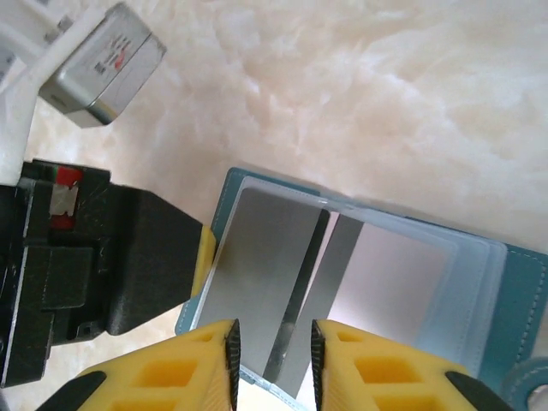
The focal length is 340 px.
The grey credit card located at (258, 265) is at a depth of 18.5 centimeters.
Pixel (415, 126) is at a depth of 16.4 centimeters.
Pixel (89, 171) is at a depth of 11.1 centimeters.
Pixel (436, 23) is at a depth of 16.8 centimeters.
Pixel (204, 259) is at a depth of 16.2 centimeters.
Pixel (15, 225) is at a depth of 10.7 centimeters.
